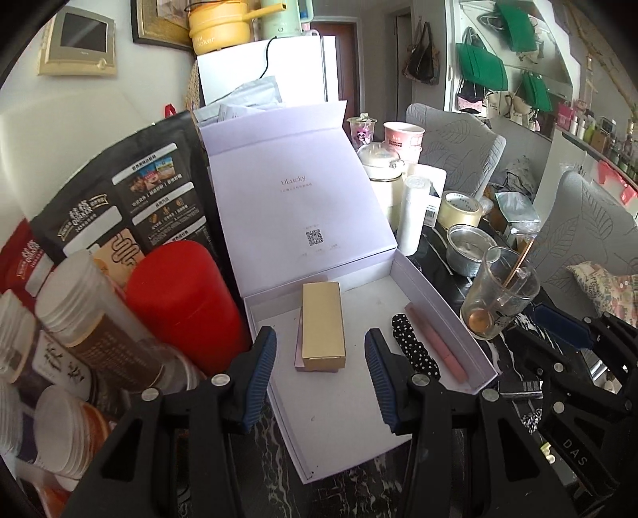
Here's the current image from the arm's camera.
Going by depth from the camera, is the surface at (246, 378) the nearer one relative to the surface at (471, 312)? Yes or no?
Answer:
yes
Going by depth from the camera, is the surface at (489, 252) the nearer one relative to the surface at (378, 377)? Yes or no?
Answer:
no
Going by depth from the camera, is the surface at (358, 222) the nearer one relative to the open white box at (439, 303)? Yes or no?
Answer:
no
